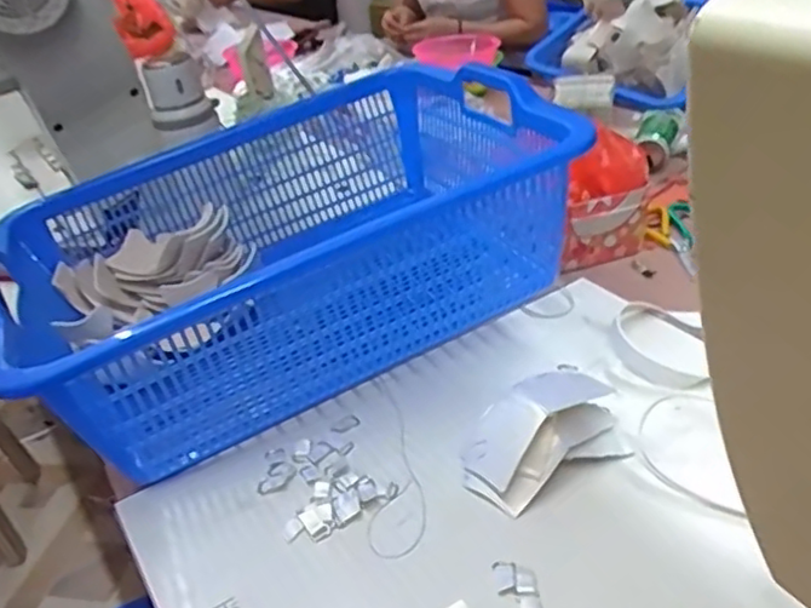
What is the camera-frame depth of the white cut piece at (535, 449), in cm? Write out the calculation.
Opposite edges: (462, 475), (613, 391)
Physical size parallel to the image plane ≈ 13.8 cm
Size in the image = √((613 - 462)² + (475 - 391)²) = 173 px
Focal length ≈ 740 px
Distance from the camera = focal length × physical size / size in the image = 740 × 13.8 / 173 = 59.0 cm
